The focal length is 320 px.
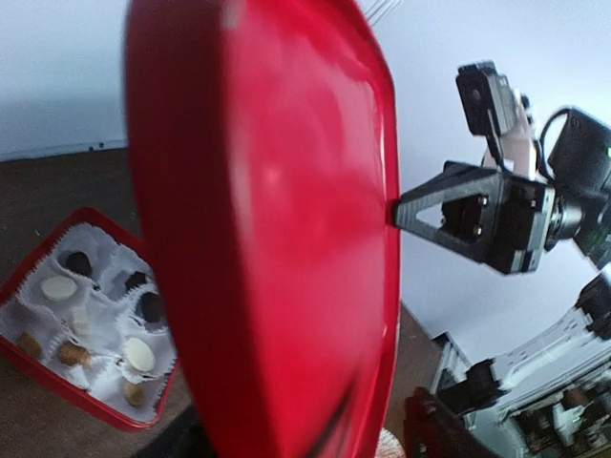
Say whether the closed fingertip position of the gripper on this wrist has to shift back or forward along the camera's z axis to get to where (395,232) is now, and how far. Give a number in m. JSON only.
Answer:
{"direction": "forward", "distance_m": 0.113}

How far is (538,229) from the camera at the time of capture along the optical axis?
17.8 centimetres

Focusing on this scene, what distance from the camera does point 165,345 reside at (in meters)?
0.309

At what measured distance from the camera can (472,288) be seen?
71.3cm

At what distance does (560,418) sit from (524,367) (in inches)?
31.37

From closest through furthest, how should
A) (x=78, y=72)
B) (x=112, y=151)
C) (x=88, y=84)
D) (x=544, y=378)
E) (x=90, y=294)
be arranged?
(x=90, y=294) → (x=78, y=72) → (x=88, y=84) → (x=112, y=151) → (x=544, y=378)

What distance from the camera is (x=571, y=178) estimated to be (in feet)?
0.670

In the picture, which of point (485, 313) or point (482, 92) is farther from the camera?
point (485, 313)

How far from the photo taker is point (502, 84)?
17.1 cm

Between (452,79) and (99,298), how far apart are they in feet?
2.480

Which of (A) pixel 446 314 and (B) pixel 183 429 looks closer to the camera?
(B) pixel 183 429

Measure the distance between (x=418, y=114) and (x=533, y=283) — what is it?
0.480 meters

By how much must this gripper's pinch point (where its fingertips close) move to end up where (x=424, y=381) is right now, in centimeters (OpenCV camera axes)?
(22.9, 24.3, 50.5)

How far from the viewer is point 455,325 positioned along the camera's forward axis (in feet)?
2.471

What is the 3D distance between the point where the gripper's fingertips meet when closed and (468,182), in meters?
0.163

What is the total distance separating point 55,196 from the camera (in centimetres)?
33.1

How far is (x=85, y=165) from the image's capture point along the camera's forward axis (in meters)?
0.391

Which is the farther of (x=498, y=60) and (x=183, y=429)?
(x=498, y=60)

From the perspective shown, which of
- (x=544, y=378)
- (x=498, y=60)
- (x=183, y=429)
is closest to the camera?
(x=183, y=429)

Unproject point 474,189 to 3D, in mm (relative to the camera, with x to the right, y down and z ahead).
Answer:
(104, -32, 188)

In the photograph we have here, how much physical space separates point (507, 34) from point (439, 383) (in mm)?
790

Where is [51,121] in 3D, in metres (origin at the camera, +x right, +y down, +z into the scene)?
(-0.391, -0.174, 0.347)

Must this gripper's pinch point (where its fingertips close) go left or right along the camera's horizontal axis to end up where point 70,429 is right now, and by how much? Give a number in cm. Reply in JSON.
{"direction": "left", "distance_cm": 22.8}

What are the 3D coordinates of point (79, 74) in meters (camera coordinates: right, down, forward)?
(-0.328, -0.230, 0.329)

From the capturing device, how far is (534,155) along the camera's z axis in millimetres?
190

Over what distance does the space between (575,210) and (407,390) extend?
0.461 meters

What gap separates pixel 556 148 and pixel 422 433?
0.881ft
